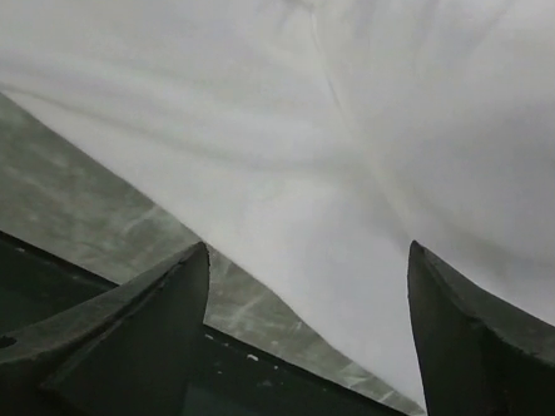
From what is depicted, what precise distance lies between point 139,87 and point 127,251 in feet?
0.287

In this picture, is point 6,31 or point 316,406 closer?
point 6,31

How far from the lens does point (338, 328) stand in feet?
0.810

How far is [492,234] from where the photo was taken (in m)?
0.213

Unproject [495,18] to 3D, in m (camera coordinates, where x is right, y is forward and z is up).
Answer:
(0.084, 0.180, 0.073)

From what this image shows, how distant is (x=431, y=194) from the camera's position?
0.213m

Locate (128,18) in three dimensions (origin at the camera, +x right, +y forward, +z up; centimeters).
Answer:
(-6.3, 21.4, 8.1)

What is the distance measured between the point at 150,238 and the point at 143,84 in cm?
7.8

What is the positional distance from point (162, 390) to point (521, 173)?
0.546 feet

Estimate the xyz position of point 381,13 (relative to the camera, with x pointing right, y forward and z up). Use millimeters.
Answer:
(41, 189, 77)

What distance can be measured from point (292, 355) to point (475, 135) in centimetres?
14.6

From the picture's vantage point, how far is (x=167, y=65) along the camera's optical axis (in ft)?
0.711

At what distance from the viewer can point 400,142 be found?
0.207 m

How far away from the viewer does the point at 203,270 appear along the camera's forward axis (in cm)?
14.7

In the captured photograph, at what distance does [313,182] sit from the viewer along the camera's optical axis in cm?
22.2

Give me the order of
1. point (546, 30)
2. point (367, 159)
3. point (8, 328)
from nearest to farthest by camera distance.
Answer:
point (546, 30)
point (367, 159)
point (8, 328)

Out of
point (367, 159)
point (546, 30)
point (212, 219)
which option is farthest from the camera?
point (212, 219)

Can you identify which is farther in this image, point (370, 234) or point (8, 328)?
point (8, 328)

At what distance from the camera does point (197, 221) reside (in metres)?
0.242

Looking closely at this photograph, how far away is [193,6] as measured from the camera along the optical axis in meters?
0.205

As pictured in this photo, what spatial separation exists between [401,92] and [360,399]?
0.534 ft

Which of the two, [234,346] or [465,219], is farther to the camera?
[234,346]

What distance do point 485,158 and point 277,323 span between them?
0.132 metres
